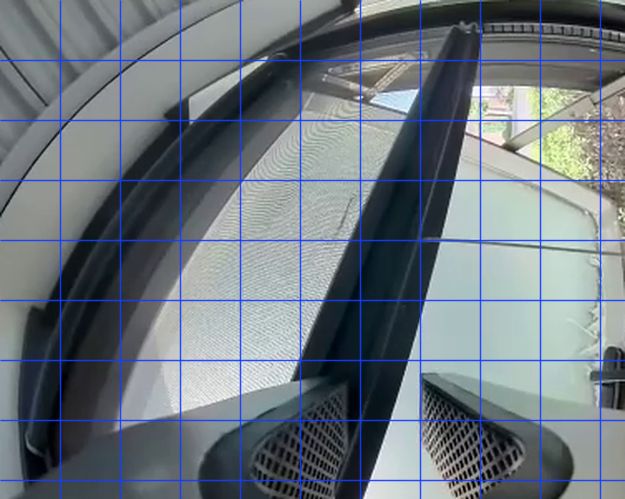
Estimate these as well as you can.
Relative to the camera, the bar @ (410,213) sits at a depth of 0.129 m.
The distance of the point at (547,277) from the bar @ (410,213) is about 0.395 m.
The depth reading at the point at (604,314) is 0.247 m.
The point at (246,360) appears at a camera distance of 0.341 m.
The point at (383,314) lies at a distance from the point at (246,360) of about 0.289 m.
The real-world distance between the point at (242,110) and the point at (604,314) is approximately 0.775 m.
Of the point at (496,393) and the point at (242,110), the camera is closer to the point at (496,393).
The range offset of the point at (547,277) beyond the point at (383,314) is 0.192 m.
